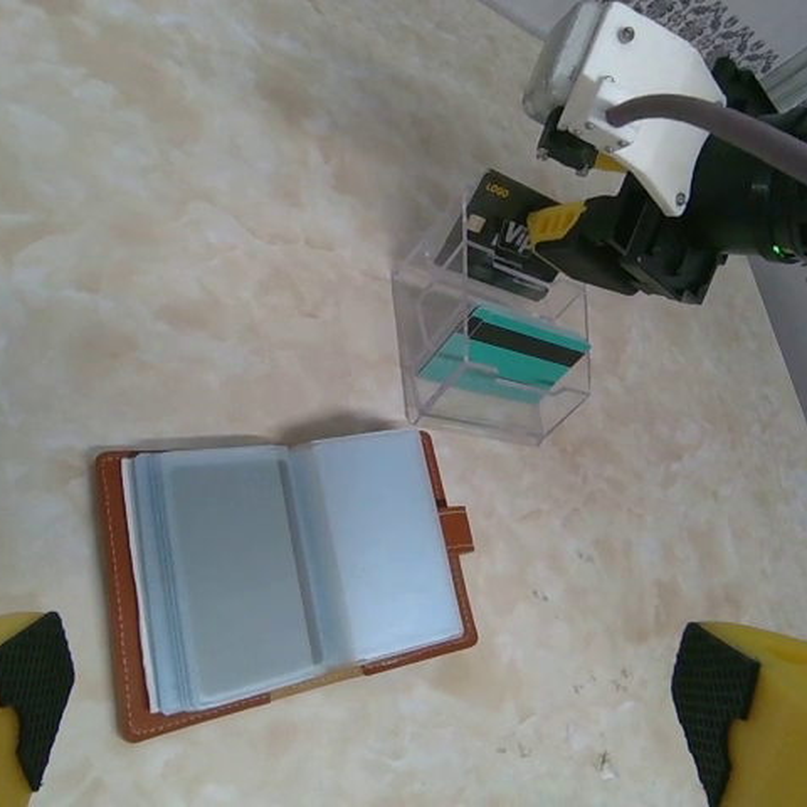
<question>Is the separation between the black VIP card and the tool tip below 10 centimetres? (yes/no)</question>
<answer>no</answer>
